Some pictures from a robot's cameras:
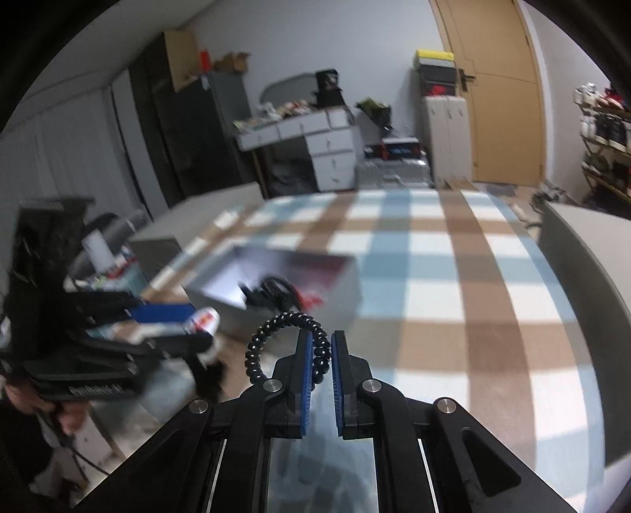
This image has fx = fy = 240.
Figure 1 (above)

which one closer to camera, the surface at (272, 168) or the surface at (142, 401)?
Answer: surface at (142, 401)
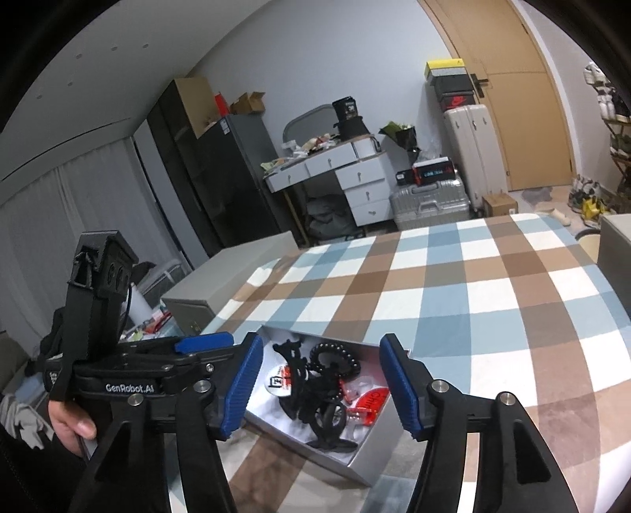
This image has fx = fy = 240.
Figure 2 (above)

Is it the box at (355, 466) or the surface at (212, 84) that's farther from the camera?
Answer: surface at (212, 84)
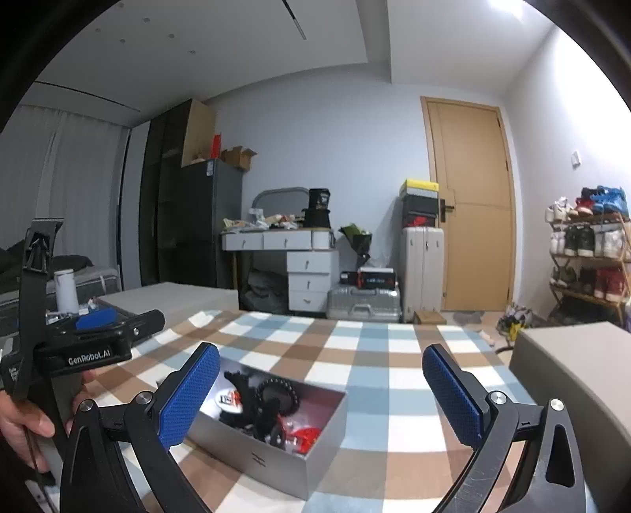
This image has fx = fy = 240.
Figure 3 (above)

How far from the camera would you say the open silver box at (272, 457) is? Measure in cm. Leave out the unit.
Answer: 13.9
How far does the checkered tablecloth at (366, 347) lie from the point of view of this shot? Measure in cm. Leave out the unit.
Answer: 45.9
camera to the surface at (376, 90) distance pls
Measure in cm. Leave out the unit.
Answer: 190.2
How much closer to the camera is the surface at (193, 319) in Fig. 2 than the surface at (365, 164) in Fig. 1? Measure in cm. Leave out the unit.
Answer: 74.8
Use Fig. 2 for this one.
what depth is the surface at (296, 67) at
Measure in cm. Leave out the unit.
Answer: 160.7
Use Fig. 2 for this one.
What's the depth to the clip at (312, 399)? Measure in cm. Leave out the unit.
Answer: 17.7
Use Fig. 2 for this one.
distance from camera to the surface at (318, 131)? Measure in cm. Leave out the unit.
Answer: 185.9
